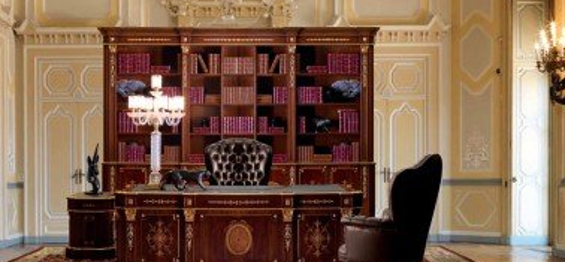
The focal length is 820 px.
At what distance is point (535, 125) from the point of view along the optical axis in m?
11.3

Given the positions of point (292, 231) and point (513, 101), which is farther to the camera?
point (513, 101)

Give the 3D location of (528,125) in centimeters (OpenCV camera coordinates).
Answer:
(334, -8, 1131)

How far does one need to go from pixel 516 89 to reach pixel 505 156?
3.11 feet

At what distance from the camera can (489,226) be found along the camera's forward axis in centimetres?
1173

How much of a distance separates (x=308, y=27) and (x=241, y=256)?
4.20 meters

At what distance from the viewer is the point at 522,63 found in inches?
441

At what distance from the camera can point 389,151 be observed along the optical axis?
1203 cm

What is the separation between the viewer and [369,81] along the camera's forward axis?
428 inches

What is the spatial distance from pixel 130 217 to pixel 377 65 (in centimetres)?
550

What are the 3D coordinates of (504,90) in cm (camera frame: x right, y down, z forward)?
(304, -55, 1140)

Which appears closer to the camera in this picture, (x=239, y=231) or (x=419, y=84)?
(x=239, y=231)

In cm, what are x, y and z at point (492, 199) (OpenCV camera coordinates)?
(296, 97, 1175)

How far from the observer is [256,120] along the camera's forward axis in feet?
35.5

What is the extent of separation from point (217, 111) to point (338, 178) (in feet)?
6.22

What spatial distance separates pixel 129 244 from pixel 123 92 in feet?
11.5

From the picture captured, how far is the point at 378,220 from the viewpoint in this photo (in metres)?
6.39

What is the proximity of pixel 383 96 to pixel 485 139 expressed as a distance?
1554 millimetres

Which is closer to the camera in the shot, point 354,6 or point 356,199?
point 356,199

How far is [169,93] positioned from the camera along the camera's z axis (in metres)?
10.8

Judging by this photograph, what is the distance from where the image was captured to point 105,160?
417 inches
